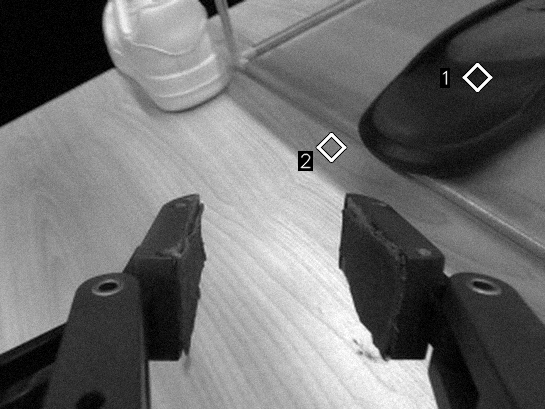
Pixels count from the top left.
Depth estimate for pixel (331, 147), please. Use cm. 29.0 cm
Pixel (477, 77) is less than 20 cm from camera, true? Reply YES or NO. NO
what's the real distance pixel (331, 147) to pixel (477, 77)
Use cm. 10.7 cm
